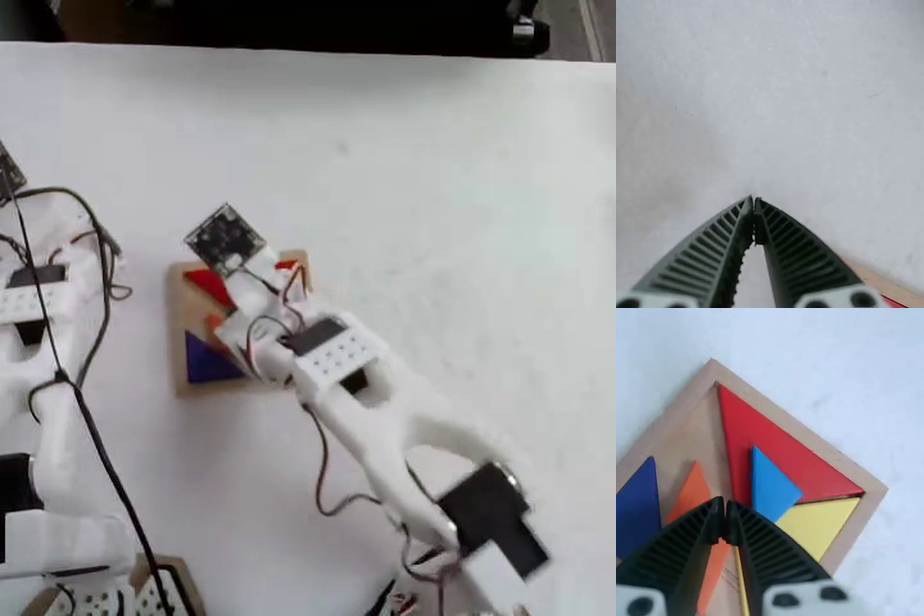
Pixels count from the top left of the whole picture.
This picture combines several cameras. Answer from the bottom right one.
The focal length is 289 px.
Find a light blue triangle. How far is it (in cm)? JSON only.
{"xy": [769, 487], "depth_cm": 14.5}
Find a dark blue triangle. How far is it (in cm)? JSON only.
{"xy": [628, 510], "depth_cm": 14.2}
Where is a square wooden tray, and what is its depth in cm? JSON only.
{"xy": [641, 440], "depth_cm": 15.0}
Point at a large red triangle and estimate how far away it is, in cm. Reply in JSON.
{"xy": [782, 446], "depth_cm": 15.4}
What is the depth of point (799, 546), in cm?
9.5
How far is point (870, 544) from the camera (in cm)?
15.8
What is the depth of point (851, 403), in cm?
17.0
